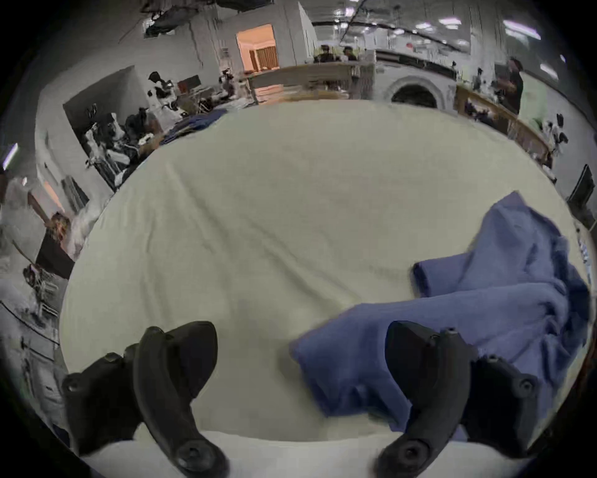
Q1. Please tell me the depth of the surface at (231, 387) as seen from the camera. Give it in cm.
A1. 10.3

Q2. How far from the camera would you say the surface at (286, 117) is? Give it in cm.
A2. 43.5

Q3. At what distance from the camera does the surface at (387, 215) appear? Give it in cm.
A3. 17.8

